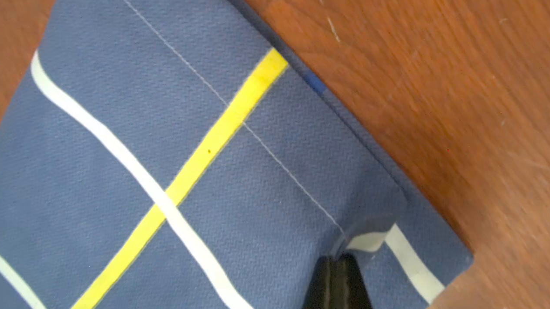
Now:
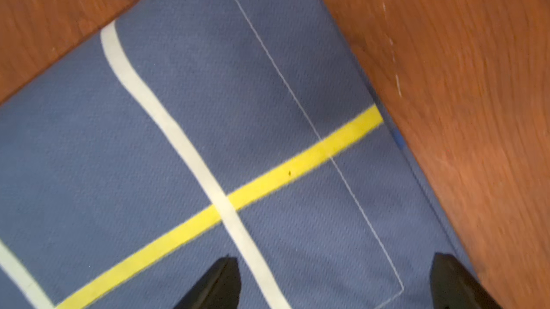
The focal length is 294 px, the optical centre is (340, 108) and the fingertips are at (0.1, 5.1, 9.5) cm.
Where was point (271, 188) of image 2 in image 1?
[199, 173]
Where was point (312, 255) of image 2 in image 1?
[260, 244]
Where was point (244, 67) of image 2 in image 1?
[135, 49]
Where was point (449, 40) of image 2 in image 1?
out of view
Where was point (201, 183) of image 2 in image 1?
[141, 182]
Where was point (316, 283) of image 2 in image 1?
[270, 275]
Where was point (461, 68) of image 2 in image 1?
out of view
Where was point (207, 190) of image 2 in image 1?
[147, 189]
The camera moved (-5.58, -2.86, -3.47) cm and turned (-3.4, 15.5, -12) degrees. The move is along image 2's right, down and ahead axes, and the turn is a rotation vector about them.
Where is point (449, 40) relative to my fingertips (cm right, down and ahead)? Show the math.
Same point in image 1: out of view, so can't triangulate
Depth: about 14.2 cm
Right of the camera: about 5.3 cm
Down from the camera: about -3.1 cm
From the fingertips = (right, down, depth) - fingertips = (5.3, -3.1, 14.2) - (0.1, 5.1, 9.5) = (5.2, -8.2, 4.7) cm
Would the fingertips close on that exact spot? no
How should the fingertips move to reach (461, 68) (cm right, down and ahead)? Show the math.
Same point in image 1: out of view, so can't triangulate
Depth: about 14.3 cm
Right of the camera = (x - centre x) * depth / focal length = (461 - 340) * 14.3 / 294 = 5.9 cm
Down from the camera = (y - centre y) * depth / focal length = (68 - 108) * 14.3 / 294 = -1.9 cm
From the fingertips = (right, down, depth) - fingertips = (5.9, -1.9, 14.3) - (0.1, 5.1, 9.5) = (5.8, -7.0, 4.8) cm
Would the fingertips close on that exact spot? no
